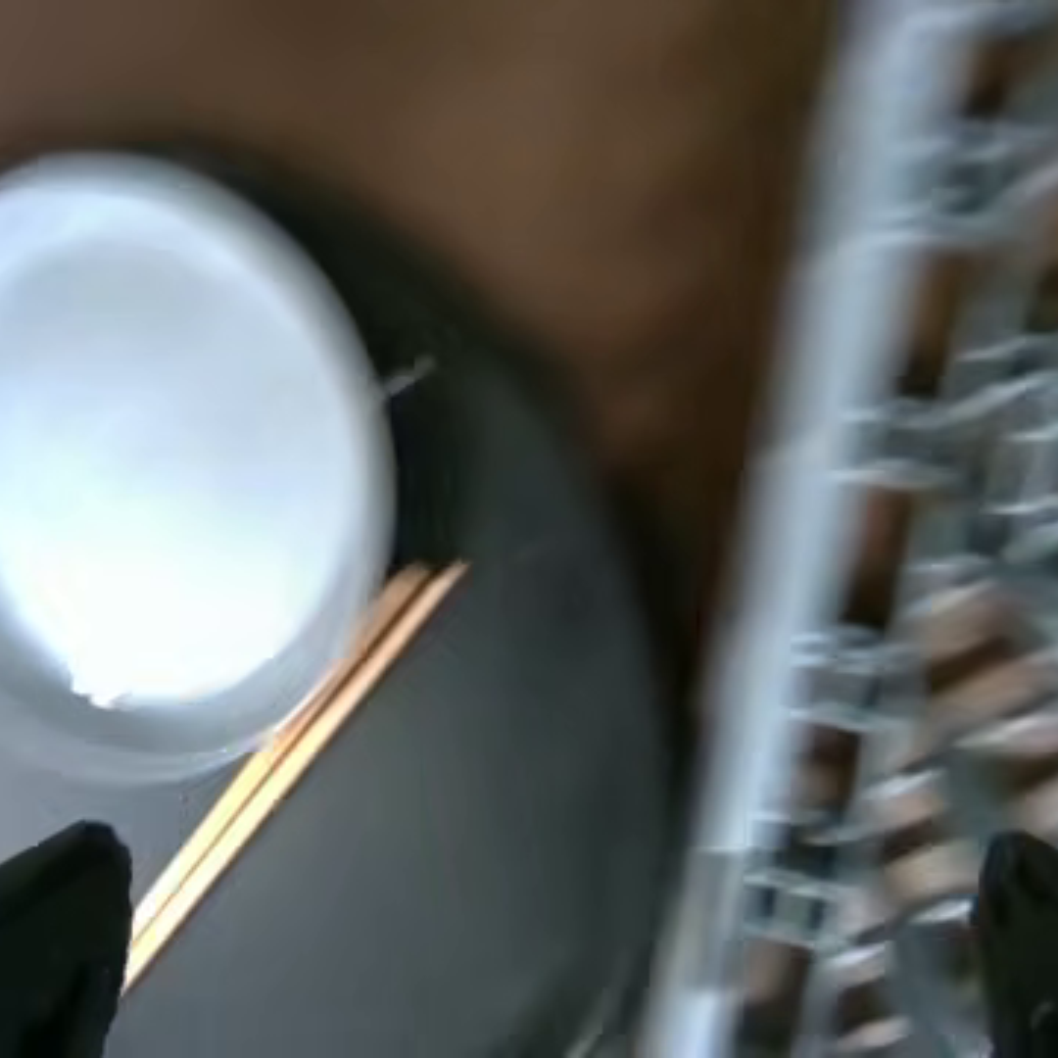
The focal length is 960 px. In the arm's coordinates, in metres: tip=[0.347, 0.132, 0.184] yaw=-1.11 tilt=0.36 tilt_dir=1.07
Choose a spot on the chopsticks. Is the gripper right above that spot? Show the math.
Chopsticks: pixel (277, 765)
Going straight down, the gripper lands at: (689, 563)
Offset right in the picture ≈ -0.135 m
Offset up in the picture ≈ -0.076 m
Picture right, in the arm's axes = (cos(yaw), sin(yaw)) = (cos(-1.11), sin(-1.11)) = (0.445, -0.896)
Picture up, in the arm's axes = (-sin(yaw), cos(yaw)) = (0.896, 0.445)
Move = offset right · picture right + offset up · picture up = -0.135 · (0.445, -0.896) + (-0.076) · (0.896, 0.445) = (-0.128, 0.087) m
New position = tip + move = (0.347, 0.132) + (-0.128, 0.087) = (0.219, 0.219) m
Distance to move = √((-0.128)² + 0.087²) = 0.155 m
Lined up (within 0.02 m)? 0.155 ≥ 0.02, so no
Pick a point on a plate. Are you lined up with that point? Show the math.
Plate: pixel (119, 471)
Going straight down, the gripper lands at: (689, 563)
Offset right in the picture ≈ -0.189 m
Offset up in the picture ≈ 0.021 m
Picture right, in the arm's axes = (cos(yaw), sin(yaw)) = (cos(-1.11), sin(-1.11)) = (0.445, -0.896)
Picture up, in the arm's axes = (-sin(yaw), cos(yaw)) = (0.896, 0.445)
Move = offset right · picture right + offset up · picture up = -0.189 · (0.445, -0.896) + 0.021 · (0.896, 0.445) = (-0.065, 0.179) m
New position = tip + move = (0.347, 0.132) + (-0.065, 0.179) = (0.282, 0.311) m
Distance to move = √((-0.065)² + 0.179²) = 0.190 m
Lined up (within 0.02 m)? 0.190 ≥ 0.02, so no
